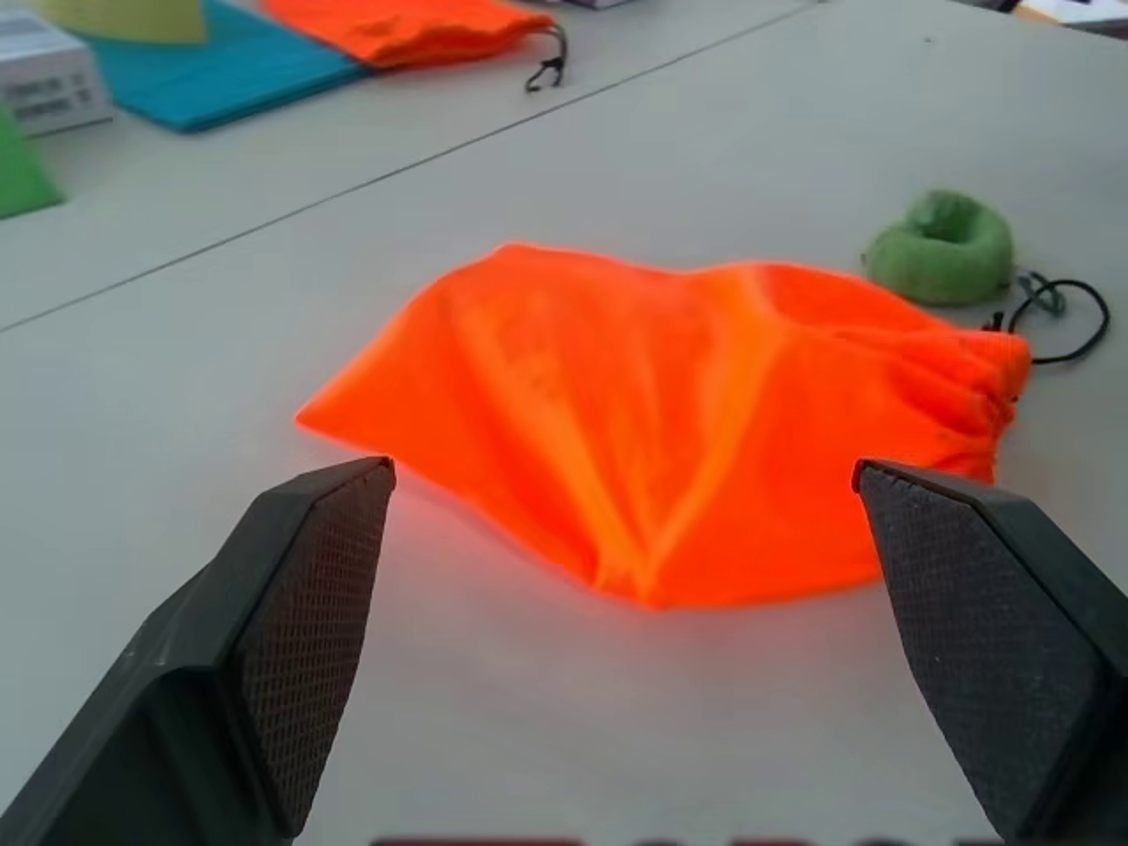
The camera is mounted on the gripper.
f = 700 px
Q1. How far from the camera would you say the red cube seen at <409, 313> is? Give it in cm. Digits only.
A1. not in the image

